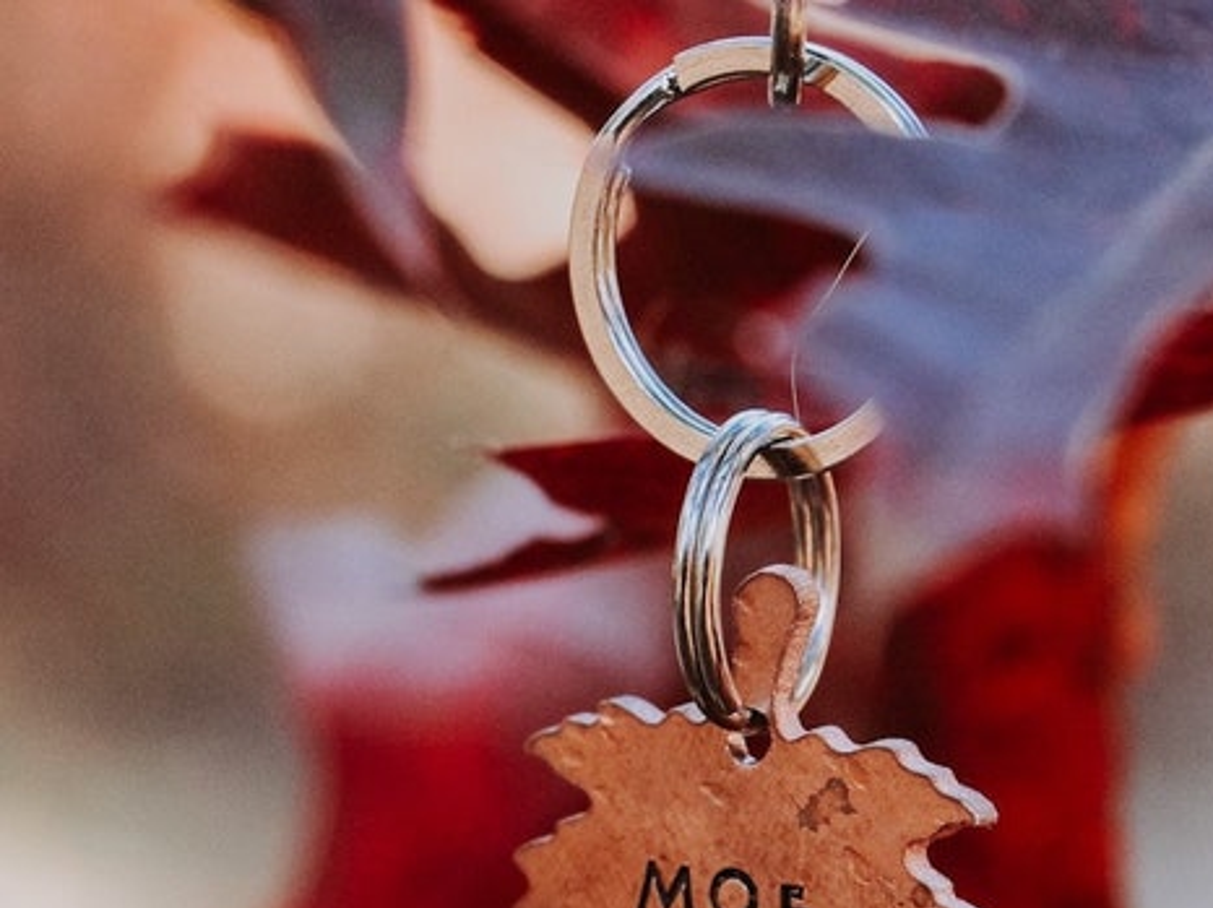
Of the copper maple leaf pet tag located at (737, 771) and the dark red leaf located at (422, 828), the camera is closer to the copper maple leaf pet tag.
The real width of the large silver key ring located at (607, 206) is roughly 2.3 centimetres.
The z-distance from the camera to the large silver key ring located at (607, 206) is 20.1 centimetres.
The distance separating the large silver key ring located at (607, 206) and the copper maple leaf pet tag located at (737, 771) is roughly 3.5 centimetres.
